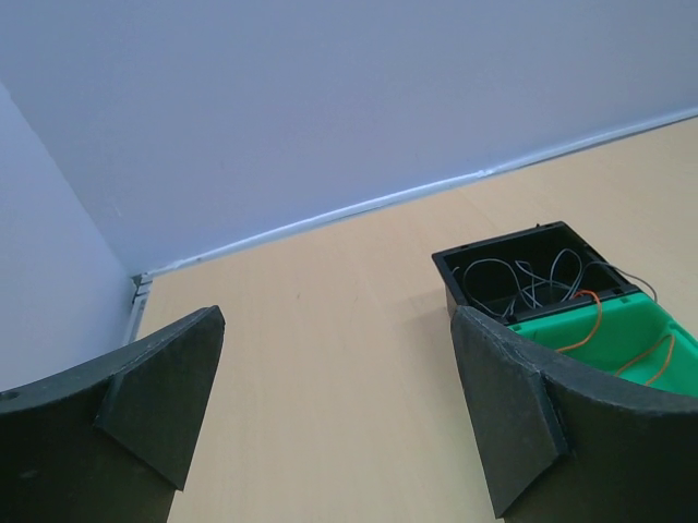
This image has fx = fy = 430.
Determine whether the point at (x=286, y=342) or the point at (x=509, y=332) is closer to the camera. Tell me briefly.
The point at (x=509, y=332) is closer to the camera.

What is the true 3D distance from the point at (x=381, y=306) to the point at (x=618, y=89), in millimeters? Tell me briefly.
Looks like 580 mm.

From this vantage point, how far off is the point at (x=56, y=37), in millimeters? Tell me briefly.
Close to 511 mm.

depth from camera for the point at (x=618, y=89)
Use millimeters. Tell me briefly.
I'd estimate 711 mm.

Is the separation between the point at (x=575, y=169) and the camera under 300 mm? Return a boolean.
False

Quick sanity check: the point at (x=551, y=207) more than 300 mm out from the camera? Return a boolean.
True

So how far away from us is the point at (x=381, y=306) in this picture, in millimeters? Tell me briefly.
I'd say 501 mm.

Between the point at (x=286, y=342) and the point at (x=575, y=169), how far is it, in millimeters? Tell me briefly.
Straight line: 523 mm.

